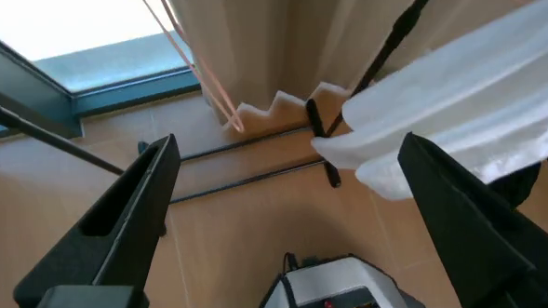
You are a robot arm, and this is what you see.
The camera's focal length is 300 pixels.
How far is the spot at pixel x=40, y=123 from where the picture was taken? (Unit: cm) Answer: around 112.6 cm
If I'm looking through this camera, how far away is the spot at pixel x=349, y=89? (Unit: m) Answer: around 1.398 m
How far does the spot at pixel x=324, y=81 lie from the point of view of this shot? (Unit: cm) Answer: around 137.1 cm
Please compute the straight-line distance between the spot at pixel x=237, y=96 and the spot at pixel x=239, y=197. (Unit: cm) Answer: around 43.0 cm
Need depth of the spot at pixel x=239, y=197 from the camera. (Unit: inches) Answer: around 51.6 in
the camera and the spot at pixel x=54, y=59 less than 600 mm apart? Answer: no
